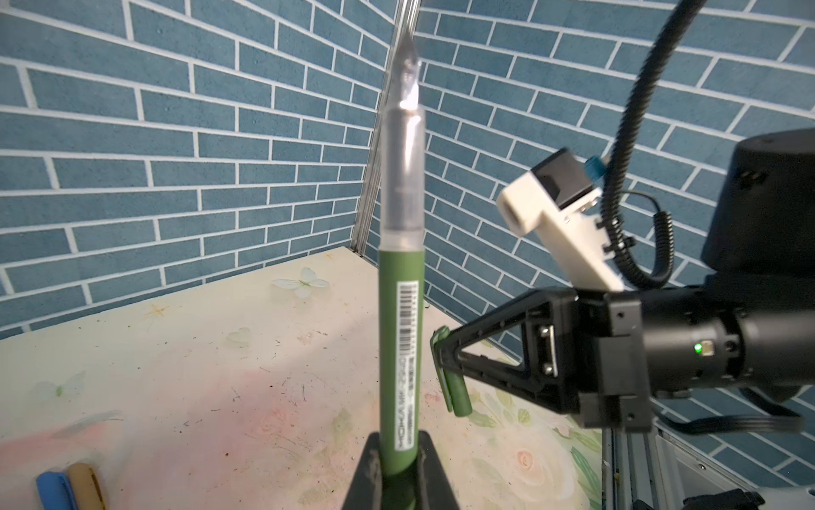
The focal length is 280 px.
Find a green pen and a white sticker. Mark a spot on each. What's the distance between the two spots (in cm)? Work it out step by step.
Green pen: at (392, 151), depth ≈ 6.4 cm
White sticker: at (406, 287), depth ≈ 6.9 cm
Gap in the image plane ≈ 2.9 cm
Depth gap = 6.9 - 6.4 = 0.5 cm
Distance = sqrt(gap in the image plane^2 + depth gap^2) = sqrt(2.9^2 + 0.5^2) = 2.9 cm
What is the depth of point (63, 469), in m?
0.279
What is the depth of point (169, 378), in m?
0.378
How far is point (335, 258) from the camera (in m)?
0.750
